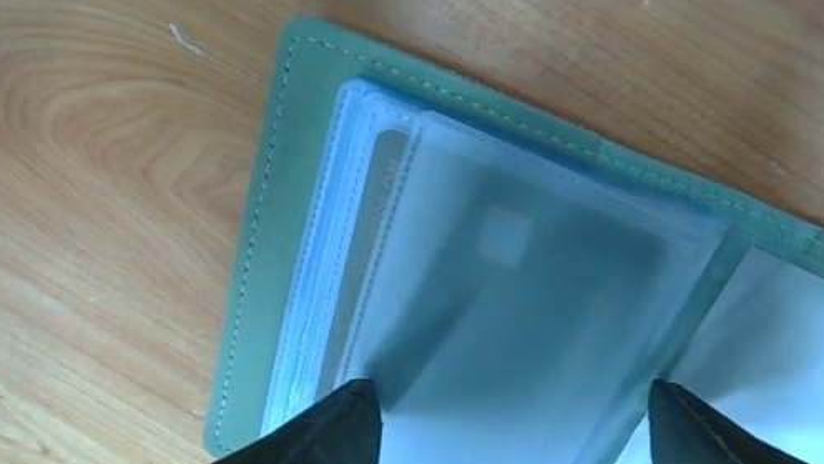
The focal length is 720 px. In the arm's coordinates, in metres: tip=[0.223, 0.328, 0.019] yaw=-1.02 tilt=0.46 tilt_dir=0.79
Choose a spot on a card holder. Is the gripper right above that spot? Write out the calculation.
Card holder: pixel (490, 265)
Where the gripper would land: (492, 398)
Offset right in the image ≈ 0.001 m
Offset up in the image ≈ 0.030 m
Image right, in the arm's axes = (cos(yaw), sin(yaw)) = (cos(-1.02), sin(-1.02)) = (0.523, -0.852)
Image up, in the arm's axes = (-sin(yaw), cos(yaw)) = (0.852, 0.523)
Move = offset right × image right + offset up × image up = 0.001 × (0.523, -0.852) + 0.030 × (0.852, 0.523) = (0.026, 0.015) m
Target = tip + move = (0.223, 0.328) + (0.026, 0.015) = (0.249, 0.343) m
Length of the move = √(0.026² + 0.015²) = 0.030 m
Lined up (within 0.02 m)? 0.030 ≥ 0.02, so no
